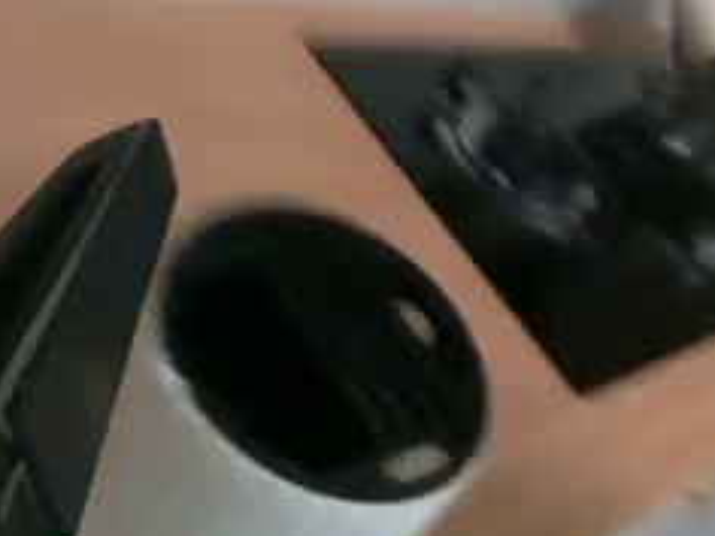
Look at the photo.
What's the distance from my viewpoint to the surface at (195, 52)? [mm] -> 848 millimeters
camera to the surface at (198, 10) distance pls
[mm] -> 898 millimeters
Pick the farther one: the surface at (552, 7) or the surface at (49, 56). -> the surface at (552, 7)
